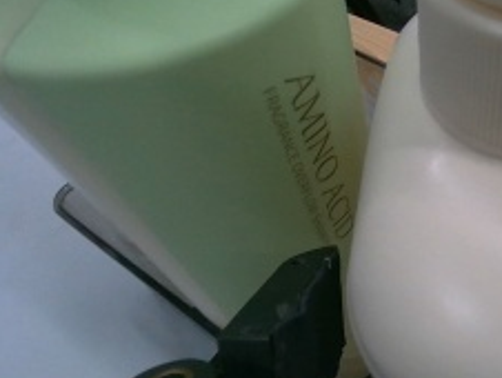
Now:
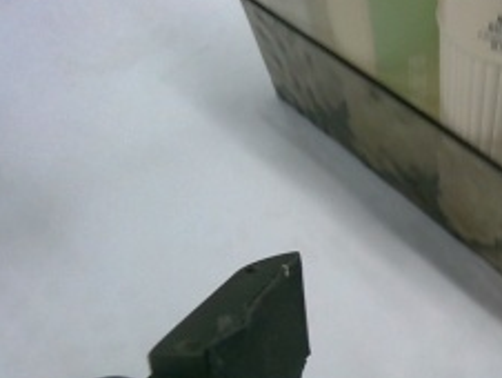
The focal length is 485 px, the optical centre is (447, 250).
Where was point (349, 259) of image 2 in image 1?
out of view
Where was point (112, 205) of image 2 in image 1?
out of view
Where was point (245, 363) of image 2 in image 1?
on the gripper
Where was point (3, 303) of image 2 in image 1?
out of view
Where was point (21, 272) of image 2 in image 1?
out of view
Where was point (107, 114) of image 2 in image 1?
out of view
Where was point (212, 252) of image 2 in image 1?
out of view
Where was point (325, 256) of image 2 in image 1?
out of view
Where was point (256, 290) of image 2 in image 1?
on the gripper
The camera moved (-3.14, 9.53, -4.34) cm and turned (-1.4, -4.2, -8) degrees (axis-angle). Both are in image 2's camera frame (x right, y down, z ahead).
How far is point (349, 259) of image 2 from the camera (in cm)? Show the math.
In image 1: out of view, so can't triangulate
Depth ≈ 25.7 cm
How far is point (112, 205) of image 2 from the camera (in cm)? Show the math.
In image 1: out of view, so can't triangulate
Depth ≈ 27.6 cm
